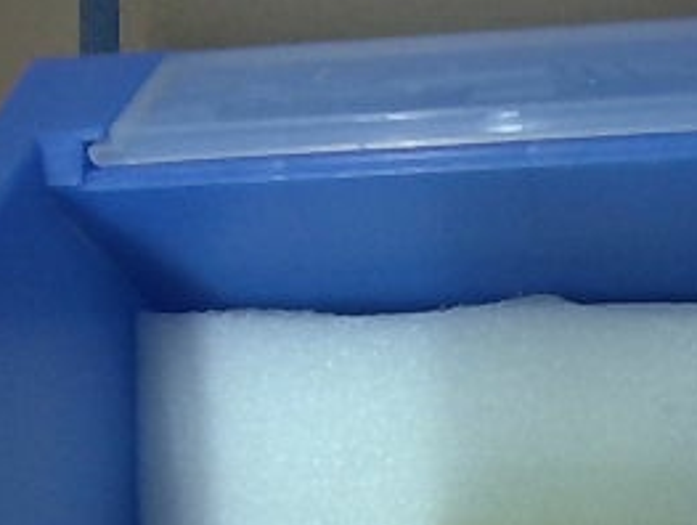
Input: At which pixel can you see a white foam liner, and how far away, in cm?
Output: (526, 425), 23.4 centimetres
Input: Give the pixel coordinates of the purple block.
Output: There isn't a purple block in this view.
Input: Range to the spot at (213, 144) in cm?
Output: Approximately 21.5 centimetres.
